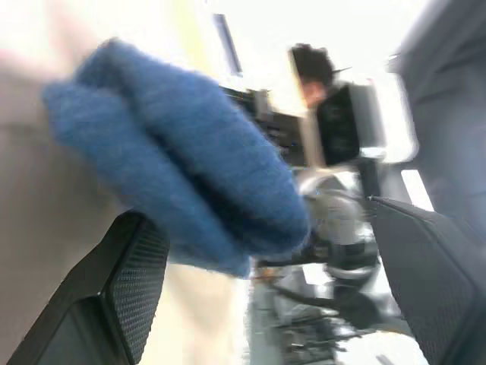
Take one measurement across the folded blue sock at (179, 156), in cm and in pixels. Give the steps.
Real size ≈ 7.5 cm
Endpoints: (86, 59), (273, 254)
Size in pixels = √((273 - 86)² + (254 - 59)²) = 270 px
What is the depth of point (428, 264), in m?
0.068
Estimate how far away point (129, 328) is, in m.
0.065
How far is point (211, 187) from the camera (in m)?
0.076
